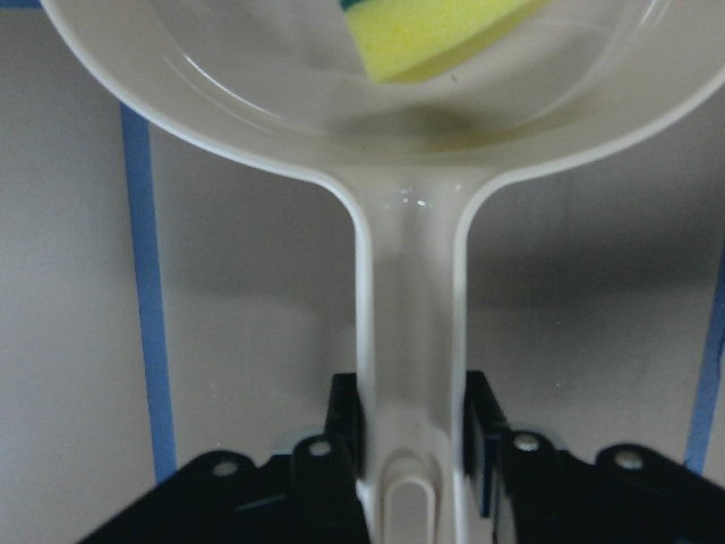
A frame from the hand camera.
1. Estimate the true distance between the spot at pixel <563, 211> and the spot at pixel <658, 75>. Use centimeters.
6.0 centimeters
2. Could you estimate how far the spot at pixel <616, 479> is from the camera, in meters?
0.099 meters
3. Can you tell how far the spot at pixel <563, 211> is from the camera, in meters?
0.211 meters
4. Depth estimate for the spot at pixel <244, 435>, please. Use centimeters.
23.2 centimeters
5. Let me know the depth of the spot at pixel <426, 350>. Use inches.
5.9 inches
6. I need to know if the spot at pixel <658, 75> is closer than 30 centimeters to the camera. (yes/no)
yes
